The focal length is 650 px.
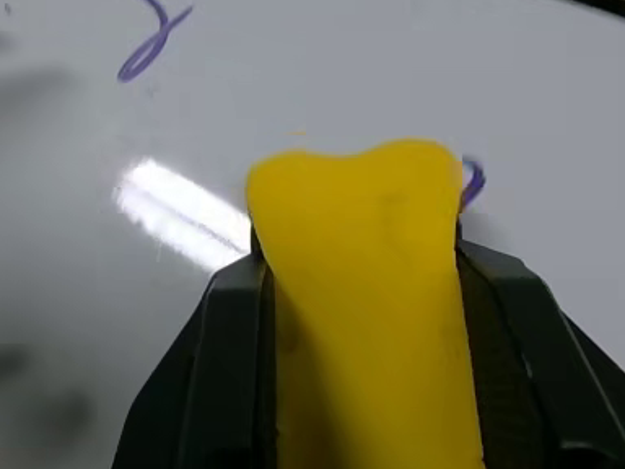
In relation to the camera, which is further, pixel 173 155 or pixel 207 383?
pixel 173 155

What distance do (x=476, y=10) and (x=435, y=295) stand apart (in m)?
0.075

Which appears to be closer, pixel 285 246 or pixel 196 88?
pixel 285 246

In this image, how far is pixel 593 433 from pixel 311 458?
38mm

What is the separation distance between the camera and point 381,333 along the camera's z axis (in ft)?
0.294

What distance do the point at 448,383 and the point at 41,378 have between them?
2.90 inches

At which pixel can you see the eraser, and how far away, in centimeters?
(371, 311), 9.1 centimeters

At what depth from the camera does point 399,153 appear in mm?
106

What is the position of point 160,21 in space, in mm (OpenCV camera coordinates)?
(-37, -51, 152)

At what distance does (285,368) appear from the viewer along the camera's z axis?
9.1 centimetres

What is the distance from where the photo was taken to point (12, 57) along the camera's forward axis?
0.154 meters

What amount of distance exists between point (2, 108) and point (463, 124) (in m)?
0.105

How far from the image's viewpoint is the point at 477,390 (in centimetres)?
8.6

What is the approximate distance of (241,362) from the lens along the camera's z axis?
2.77 inches

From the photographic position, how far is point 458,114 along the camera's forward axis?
127 mm

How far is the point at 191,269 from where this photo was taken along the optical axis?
12.5 centimetres

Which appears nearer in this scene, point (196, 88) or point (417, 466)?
point (417, 466)

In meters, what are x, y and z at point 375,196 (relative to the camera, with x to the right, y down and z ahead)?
(0.010, -0.006, 0.101)
